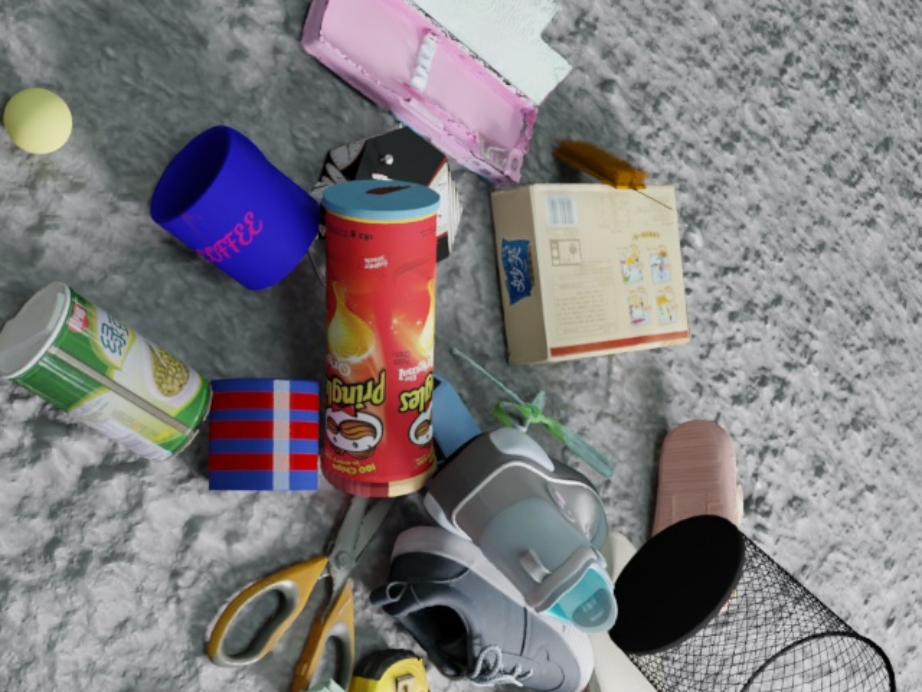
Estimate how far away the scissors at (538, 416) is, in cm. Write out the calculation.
Edge pixels: (452, 349), (612, 476)
Physical span across the line of sight ≈ 17.1 cm
Span in pixels = √((612 − 452)² + (476 − 349)²) = 204 px
Focal length ≈ 1320 px
Depth = focal length × physical span / span in pixels = 1320 × 17.1 / 204 = 110.6 cm
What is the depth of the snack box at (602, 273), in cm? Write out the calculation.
Edge pixels: (498, 273), (683, 273)
Physical span across the line of sight ≈ 16.9 cm
Span in pixels = 683 − 498 = 185 px
Depth = focal length × physical span / span in pixels = 1320 × 16.9 / 185 = 120.6 cm
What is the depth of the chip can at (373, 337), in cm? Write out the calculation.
Edge pixels: (379, 180), (379, 497)
Physical span across the line of sight ≈ 22.8 cm
Span in pixels = 497 − 180 = 317 px
Depth = focal length × physical span / span in pixels = 1320 × 22.8 / 317 = 94.9 cm
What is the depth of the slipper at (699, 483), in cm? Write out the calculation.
Edge pixels: (694, 419), (693, 517)
Physical span across the line of sight ≈ 9.6 cm
Span in pixels = √((694 − 693)² + (517 − 419)²) = 98 px
Depth = focal length × physical span / span in pixels = 1320 × 9.6 / 98 = 129.3 cm
